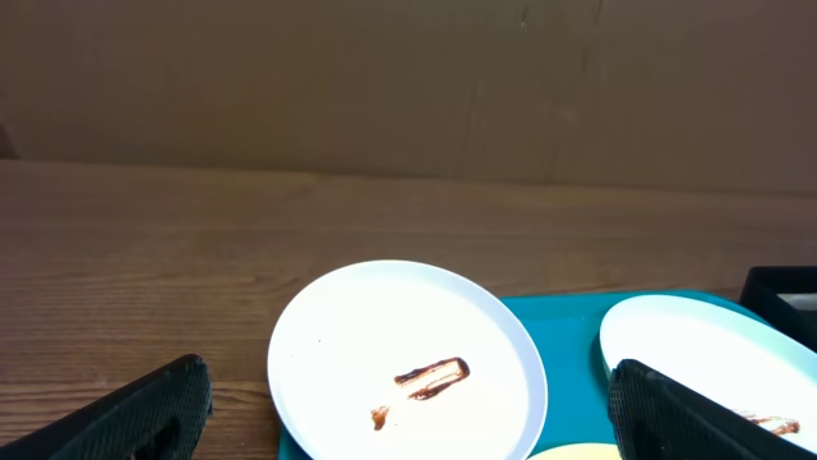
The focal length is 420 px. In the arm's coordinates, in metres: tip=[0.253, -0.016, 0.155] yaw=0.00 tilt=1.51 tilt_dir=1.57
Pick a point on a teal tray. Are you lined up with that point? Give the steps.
Teal tray: pixel (559, 318)
Spot straight below the gripper: below the picture
Gap right in the picture ≈ 0.147 m
Gap up in the picture ≈ 0.211 m
Picture right, in the arm's axes = (cos(yaw), sin(yaw)) = (cos(0.00), sin(0.00)) = (1.000, 0.000)
Picture up, in the arm's axes = (-sin(yaw), cos(yaw)) = (0.000, 1.000)
Move = gap right × picture right + gap up × picture up = 0.147 × (1.000, 0.000) + 0.211 × (0.000, 1.000) = (0.147, 0.211) m
Goal = tip + move = (0.253, -0.016) + (0.147, 0.211) = (0.400, 0.195) m
Length of the move = √(0.147² + 0.211²) = 0.257 m
Lined up (within 0.02 m)? 0.257 ≥ 0.02, so no
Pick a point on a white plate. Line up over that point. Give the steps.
White plate: pixel (387, 317)
Spot straight below the gripper: below the picture
Gap right in the picture ≈ -0.003 m
Gap up in the picture ≈ 0.179 m
Picture right, in the arm's axes = (cos(yaw), sin(yaw)) = (cos(0.00), sin(0.00)) = (1.000, 0.000)
Picture up, in the arm's axes = (-sin(yaw), cos(yaw)) = (0.000, 1.000)
Move = gap right × picture right + gap up × picture up = -0.003 × (1.000, 0.000) + 0.179 × (0.000, 1.000) = (-0.003, 0.179) m
Goal = tip + move = (0.253, -0.016) + (-0.003, 0.179) = (0.250, 0.163) m
Length of the move = √((-0.003)² + 0.179²) = 0.179 m
Lined up to begin with (within 0.02 m)? 0.179 ≥ 0.02, so no
